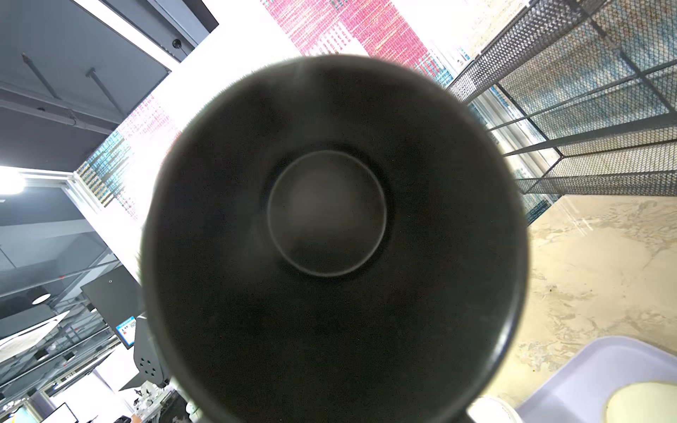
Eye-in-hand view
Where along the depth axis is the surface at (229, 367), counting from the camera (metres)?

0.06 m

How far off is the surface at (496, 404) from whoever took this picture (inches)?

10 in

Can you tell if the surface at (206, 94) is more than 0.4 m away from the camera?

Yes

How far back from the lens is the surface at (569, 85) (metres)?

0.46 m

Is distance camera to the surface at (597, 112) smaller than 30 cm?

No

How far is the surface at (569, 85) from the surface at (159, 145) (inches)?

39 in

